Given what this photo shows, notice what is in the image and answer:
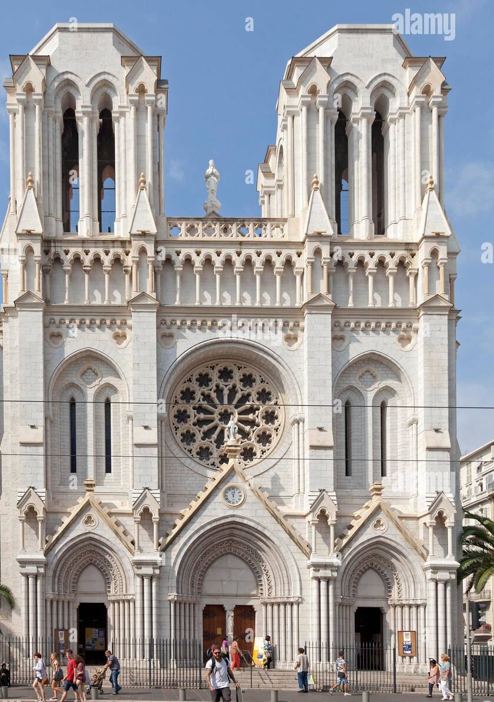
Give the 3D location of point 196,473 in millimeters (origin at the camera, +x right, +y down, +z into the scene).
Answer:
(-1930, 4668, 49262)

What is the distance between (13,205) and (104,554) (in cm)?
1415

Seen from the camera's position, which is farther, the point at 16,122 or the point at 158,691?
the point at 16,122

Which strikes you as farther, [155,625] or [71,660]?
[155,625]

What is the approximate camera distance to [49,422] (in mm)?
48505

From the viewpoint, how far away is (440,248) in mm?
49253

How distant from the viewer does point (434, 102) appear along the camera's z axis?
50752 millimetres

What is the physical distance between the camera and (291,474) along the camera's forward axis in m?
49.3

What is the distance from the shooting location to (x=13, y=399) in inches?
1915

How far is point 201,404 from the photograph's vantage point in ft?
164

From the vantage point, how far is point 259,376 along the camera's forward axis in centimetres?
5040

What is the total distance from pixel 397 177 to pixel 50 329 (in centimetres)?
1487

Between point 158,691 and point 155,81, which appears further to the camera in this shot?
point 155,81

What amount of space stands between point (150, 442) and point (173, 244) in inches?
308

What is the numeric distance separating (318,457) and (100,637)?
1053 cm

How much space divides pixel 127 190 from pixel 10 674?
1881cm

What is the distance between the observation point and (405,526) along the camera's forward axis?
47983mm

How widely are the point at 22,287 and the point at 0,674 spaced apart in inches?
569

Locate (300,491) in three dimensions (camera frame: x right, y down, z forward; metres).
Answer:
(2.02, 5.32, 48.81)

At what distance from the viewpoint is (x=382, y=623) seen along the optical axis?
48.8m

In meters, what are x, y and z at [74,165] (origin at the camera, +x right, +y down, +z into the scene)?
(-7.26, -7.81, 54.31)
